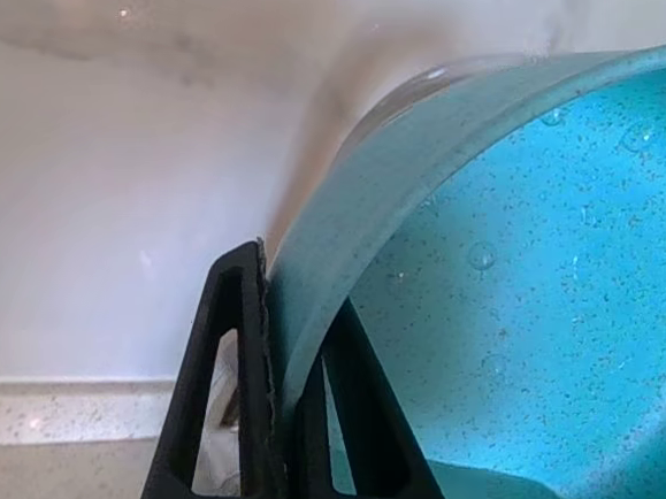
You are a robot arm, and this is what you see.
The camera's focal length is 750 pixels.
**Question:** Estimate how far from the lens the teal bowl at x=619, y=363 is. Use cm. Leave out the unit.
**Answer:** 16.5

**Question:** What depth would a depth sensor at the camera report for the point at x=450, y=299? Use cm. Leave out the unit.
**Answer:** 15.6

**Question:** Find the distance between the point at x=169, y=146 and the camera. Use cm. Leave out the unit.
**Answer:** 40.4

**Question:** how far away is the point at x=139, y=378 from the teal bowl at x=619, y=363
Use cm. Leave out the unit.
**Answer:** 36.7

